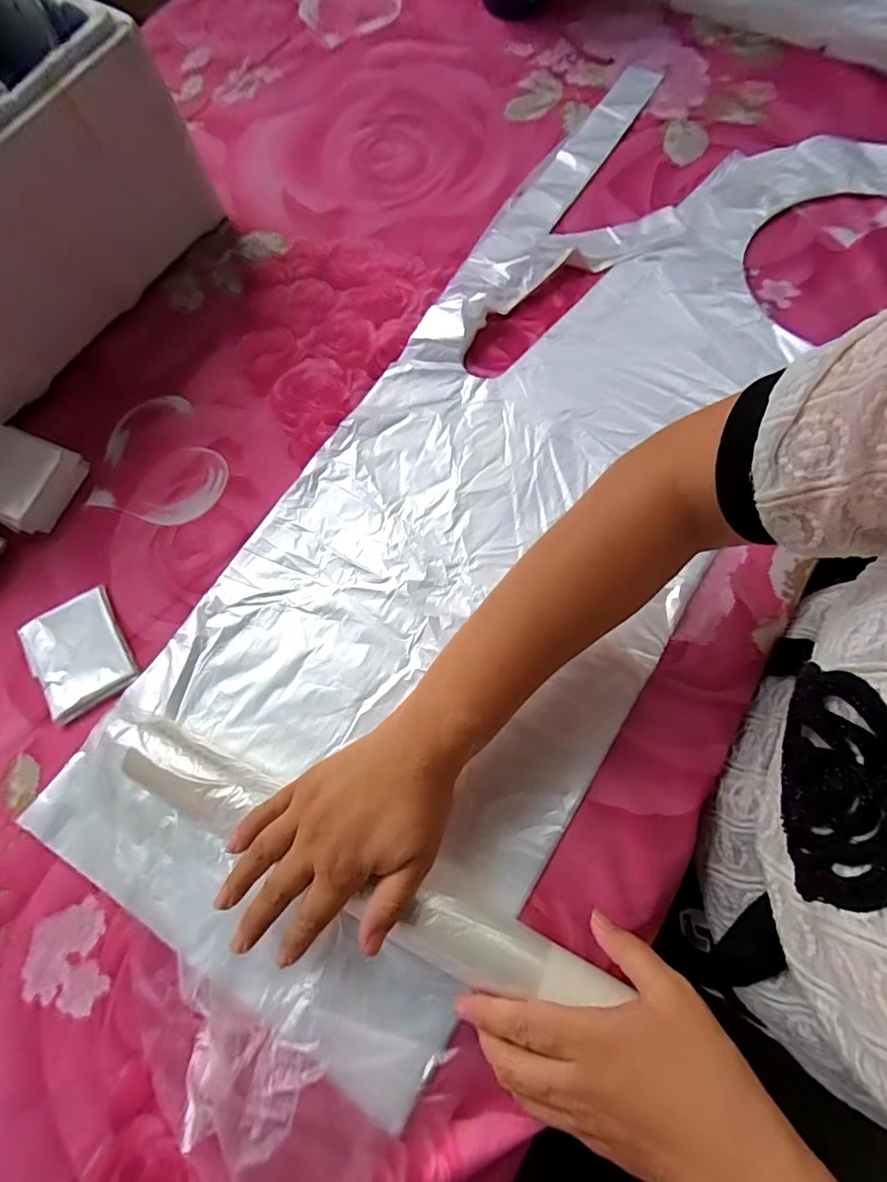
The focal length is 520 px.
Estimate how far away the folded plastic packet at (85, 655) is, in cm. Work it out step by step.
Endpoints: (53, 608), (98, 705)
True size ≈ 7.9 cm
Size in the image = sqrt((98 - 53)^2 + (705 - 608)^2) = 107 px
Distance from the camera = focal length * true size / size in the image = 520 * 7.9 / 107 = 38.4 cm
